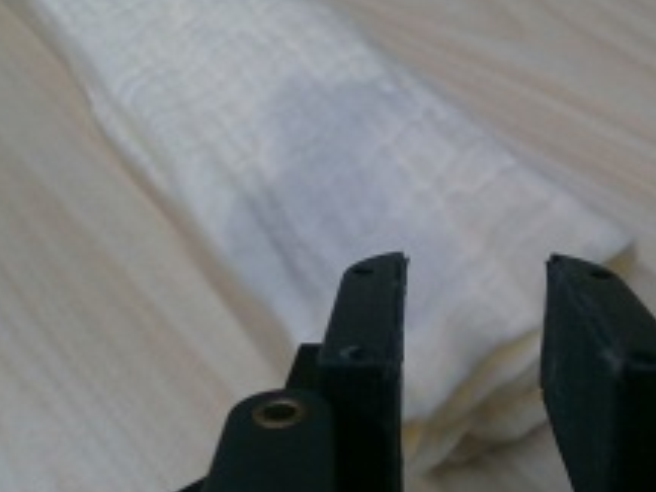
What's the depth of the spot at (195, 290) in this frame?
=> 6.8 in
For the spot at (189, 402) and the spot at (37, 113), which is farther from the camera?
=> the spot at (37, 113)
What's the camera's distance to the spot at (648, 107)?
=> 6.8 in
4 in — is the spot at (265, 338) closer than that to the camera?
=> nope
